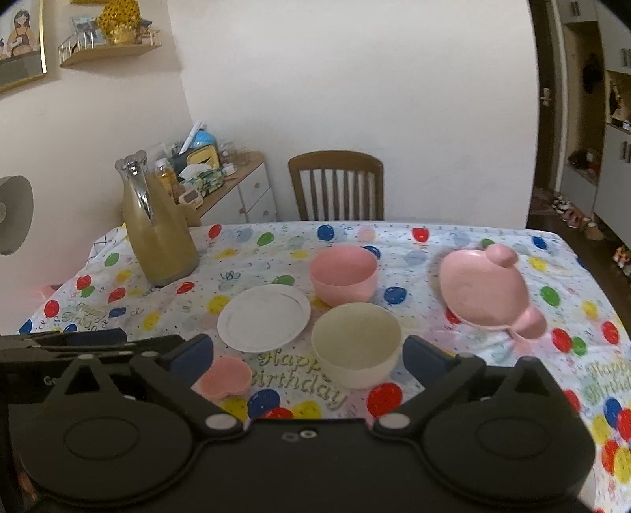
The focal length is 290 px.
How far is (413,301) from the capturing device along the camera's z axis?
17.95 inches

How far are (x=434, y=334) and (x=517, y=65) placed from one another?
123.8cm

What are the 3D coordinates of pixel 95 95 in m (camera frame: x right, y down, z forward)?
(-0.764, -0.615, 0.698)

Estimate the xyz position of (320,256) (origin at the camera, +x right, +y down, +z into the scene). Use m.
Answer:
(0.019, -0.020, 0.506)

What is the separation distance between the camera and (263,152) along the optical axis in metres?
1.314

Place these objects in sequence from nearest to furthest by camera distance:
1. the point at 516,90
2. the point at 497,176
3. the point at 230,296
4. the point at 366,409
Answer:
the point at 366,409, the point at 230,296, the point at 516,90, the point at 497,176

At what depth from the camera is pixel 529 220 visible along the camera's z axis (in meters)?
1.959

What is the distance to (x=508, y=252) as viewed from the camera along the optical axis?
18.40 inches

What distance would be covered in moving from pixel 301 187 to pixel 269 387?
3.667 feet

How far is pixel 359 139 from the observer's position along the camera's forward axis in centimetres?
118.2

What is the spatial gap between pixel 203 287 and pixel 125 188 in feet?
0.886

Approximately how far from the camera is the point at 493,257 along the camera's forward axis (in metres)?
0.478

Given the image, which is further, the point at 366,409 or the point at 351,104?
the point at 351,104

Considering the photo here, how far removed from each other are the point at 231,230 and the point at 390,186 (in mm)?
833

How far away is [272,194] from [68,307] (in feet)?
3.497

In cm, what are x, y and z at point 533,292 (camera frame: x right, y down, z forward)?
(40.0, 4.3, 41.1)

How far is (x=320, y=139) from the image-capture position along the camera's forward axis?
1224 mm

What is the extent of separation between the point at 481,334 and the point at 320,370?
0.792 feet

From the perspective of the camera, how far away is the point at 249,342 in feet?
1.421

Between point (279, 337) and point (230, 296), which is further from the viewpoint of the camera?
point (230, 296)

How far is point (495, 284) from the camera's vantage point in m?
0.440

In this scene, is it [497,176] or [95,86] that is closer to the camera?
[95,86]

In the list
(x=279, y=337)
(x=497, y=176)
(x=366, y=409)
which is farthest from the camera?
(x=497, y=176)
